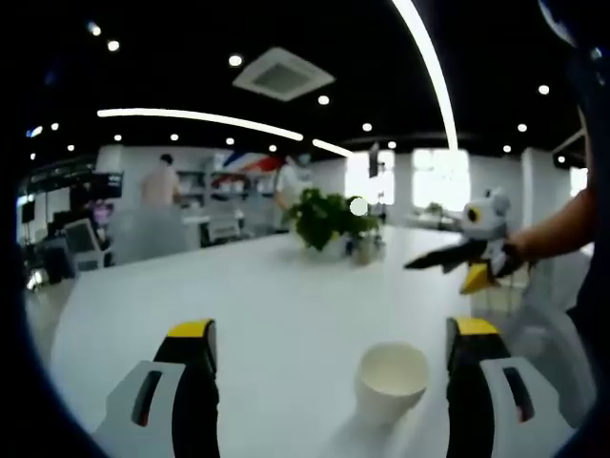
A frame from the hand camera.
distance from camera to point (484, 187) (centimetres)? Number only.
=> 389.1
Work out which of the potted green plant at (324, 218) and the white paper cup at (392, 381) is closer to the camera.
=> white paper cup
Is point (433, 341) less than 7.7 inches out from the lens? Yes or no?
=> no
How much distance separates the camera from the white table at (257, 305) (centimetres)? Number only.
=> 46.5
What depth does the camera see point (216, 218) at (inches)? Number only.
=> 101.8
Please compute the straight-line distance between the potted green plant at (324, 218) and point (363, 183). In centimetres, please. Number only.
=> 550.5
